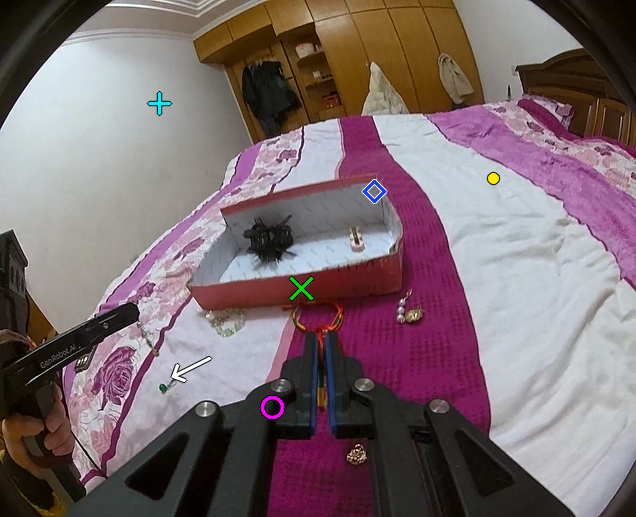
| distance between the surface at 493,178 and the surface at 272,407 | 57.3 centimeters |
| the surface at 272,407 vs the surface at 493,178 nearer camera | the surface at 272,407 |
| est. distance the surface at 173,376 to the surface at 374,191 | 36.6 centimeters |
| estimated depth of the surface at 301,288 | 26.0 centimeters |
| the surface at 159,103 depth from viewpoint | 145.9 centimeters |
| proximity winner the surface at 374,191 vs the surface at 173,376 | the surface at 173,376 |
